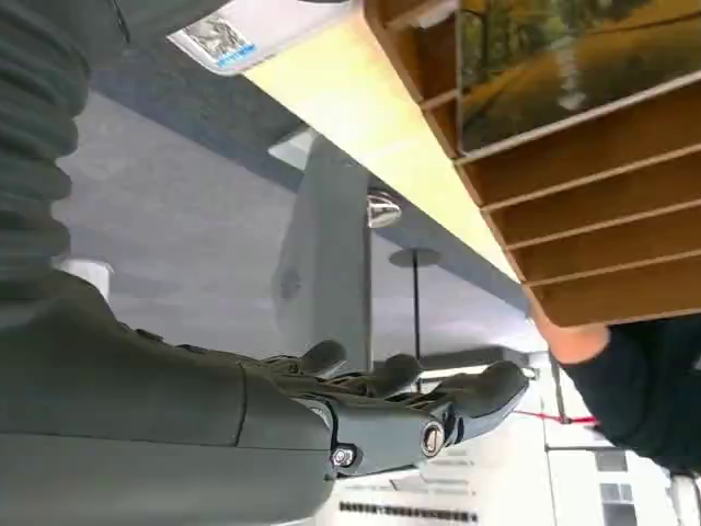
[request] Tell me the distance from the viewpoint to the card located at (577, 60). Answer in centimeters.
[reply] Approximately 10.1 centimeters
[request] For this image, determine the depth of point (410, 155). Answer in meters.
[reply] Approximately 0.335 meters
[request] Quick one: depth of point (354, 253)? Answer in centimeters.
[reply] Approximately 151.4 centimeters
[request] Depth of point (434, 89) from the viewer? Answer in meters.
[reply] Approximately 0.161 meters
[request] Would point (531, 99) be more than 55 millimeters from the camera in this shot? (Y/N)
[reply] Y
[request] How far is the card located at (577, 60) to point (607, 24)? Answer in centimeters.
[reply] Approximately 1.0 centimeters
